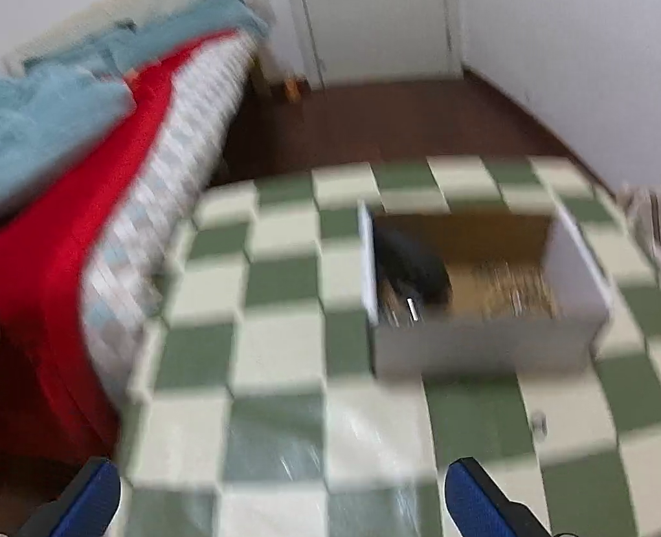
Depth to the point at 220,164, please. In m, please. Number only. 1.594
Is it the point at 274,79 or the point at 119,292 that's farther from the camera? point at 274,79
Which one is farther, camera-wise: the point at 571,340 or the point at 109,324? point at 109,324
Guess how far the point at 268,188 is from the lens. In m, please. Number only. 0.514
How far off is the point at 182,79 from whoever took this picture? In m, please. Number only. 0.993
